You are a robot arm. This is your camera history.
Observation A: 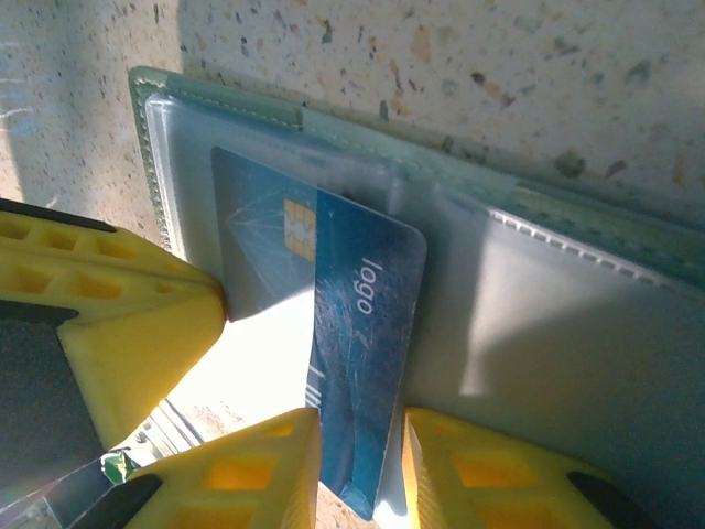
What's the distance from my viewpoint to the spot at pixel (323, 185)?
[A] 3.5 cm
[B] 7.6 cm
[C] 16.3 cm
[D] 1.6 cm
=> [B] 7.6 cm
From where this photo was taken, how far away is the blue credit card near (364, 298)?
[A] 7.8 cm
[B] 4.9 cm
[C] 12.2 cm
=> [A] 7.8 cm
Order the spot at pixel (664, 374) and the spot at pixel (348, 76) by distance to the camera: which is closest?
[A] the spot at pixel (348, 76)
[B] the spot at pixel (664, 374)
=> [B] the spot at pixel (664, 374)
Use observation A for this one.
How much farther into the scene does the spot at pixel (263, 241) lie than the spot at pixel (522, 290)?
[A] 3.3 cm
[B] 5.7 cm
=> [A] 3.3 cm
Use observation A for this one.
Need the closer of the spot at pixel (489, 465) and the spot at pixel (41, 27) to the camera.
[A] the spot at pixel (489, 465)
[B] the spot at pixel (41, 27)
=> [A] the spot at pixel (489, 465)
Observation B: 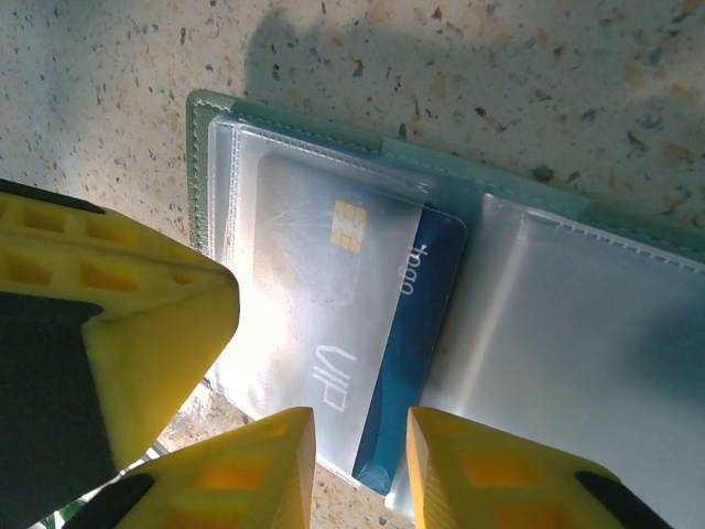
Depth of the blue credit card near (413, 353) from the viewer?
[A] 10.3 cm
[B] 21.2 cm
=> [A] 10.3 cm
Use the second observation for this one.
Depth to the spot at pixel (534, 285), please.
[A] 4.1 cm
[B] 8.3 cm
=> [B] 8.3 cm
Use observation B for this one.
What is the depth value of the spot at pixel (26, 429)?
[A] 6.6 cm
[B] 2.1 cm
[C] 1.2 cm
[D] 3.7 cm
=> [A] 6.6 cm
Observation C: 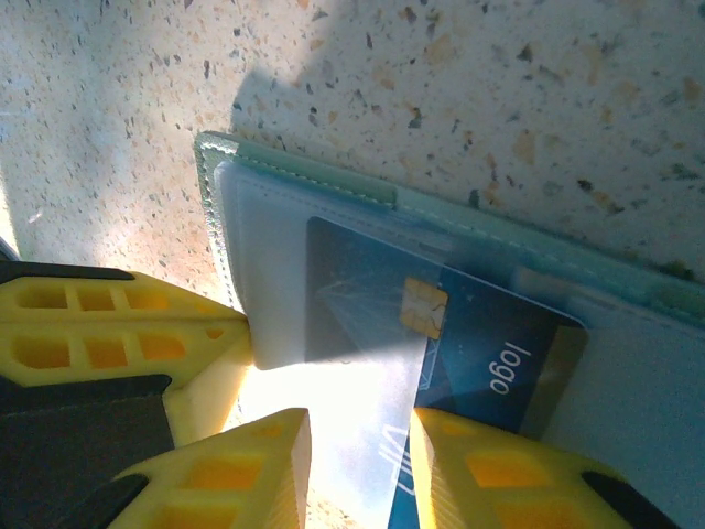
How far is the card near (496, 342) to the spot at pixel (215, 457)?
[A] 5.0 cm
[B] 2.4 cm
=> [A] 5.0 cm
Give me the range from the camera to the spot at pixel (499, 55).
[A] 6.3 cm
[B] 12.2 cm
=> [A] 6.3 cm
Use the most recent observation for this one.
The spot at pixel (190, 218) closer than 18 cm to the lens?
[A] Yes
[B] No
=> [A] Yes
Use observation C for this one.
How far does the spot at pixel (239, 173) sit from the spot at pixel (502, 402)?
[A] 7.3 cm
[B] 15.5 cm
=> [A] 7.3 cm
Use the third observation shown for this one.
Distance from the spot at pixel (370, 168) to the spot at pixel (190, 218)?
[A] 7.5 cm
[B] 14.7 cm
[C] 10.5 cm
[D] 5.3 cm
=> [A] 7.5 cm
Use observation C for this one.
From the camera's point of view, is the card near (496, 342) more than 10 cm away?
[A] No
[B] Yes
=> [A] No
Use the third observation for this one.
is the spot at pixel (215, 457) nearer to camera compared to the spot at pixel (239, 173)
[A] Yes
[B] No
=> [A] Yes
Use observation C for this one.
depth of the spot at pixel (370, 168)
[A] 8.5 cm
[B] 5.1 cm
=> [A] 8.5 cm
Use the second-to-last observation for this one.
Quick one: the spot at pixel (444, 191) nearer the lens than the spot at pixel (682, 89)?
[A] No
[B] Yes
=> [A] No
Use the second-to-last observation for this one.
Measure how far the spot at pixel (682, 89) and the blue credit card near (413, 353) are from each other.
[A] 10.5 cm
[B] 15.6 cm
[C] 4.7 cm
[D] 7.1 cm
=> [D] 7.1 cm
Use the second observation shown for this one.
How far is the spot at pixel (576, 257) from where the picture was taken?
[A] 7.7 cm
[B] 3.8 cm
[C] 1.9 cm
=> [A] 7.7 cm
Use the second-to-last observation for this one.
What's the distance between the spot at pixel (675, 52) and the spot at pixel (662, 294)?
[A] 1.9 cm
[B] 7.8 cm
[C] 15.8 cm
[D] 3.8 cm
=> [D] 3.8 cm
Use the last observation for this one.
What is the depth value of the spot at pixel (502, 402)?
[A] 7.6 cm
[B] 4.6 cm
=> [A] 7.6 cm
